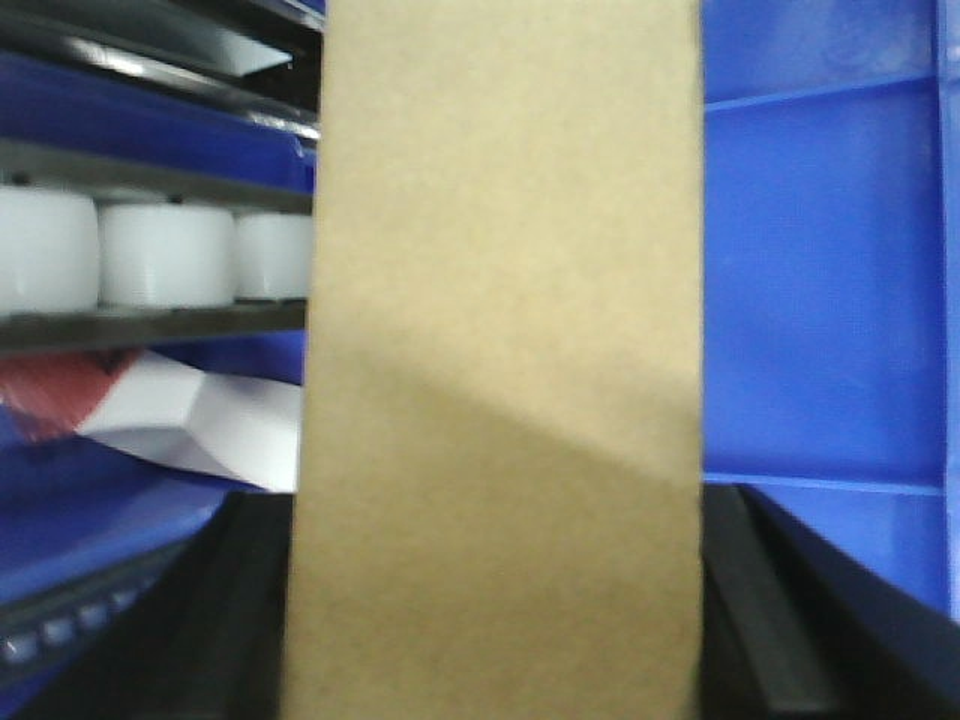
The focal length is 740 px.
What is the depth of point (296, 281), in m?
0.208
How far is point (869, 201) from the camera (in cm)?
24.7
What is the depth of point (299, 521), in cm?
8.4
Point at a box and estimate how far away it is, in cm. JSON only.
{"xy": [504, 329], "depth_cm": 8.4}
